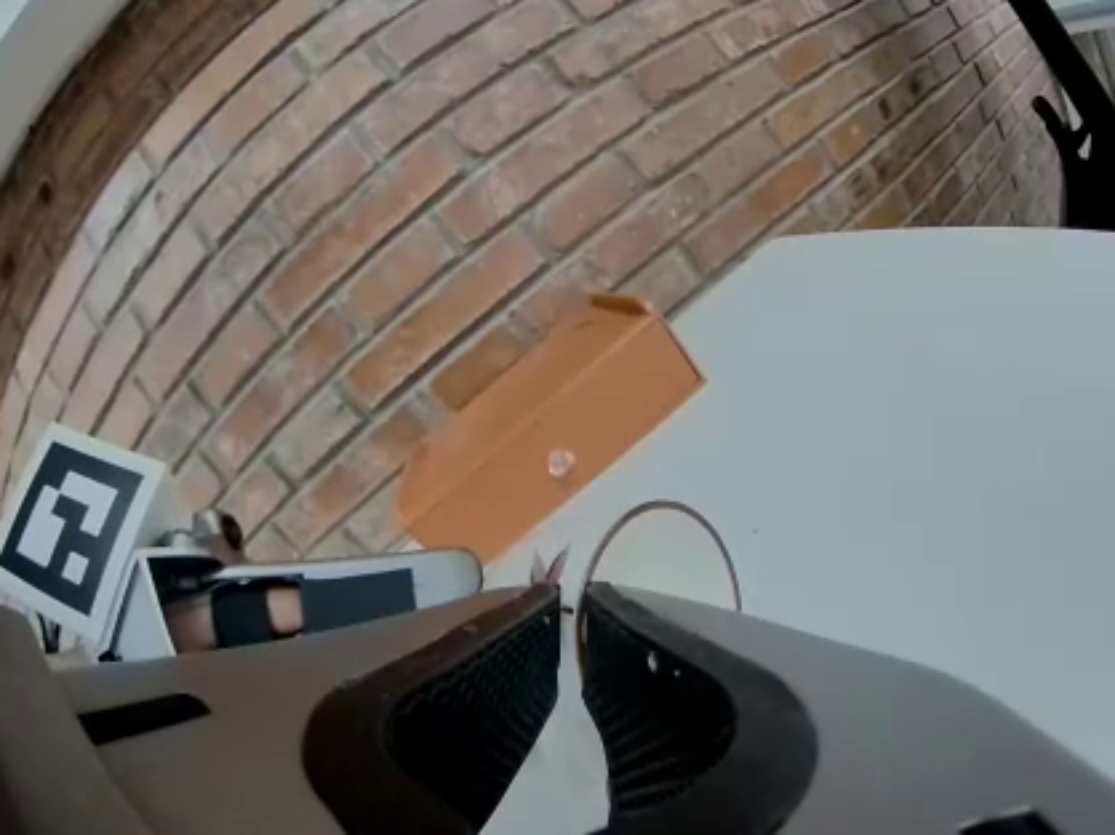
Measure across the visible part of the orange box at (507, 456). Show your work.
Actual span ≈ 23.9 cm
Opposite edges: (414, 536), (666, 322)
Apparent span = √((666 − 414)² + (536 − 322)²) = 331 px
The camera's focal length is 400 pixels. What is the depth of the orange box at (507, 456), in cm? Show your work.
Depth = focal length × actual span / apparent span = 400 × 23.9 / 331 = 28.9 cm
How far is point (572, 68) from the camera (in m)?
0.34
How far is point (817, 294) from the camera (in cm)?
27.8
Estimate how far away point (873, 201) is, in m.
0.44
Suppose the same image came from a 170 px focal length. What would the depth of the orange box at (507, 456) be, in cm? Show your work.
Depth = focal length × actual span / apparent span = 170 × 23.9 / 331 = 12.3 cm
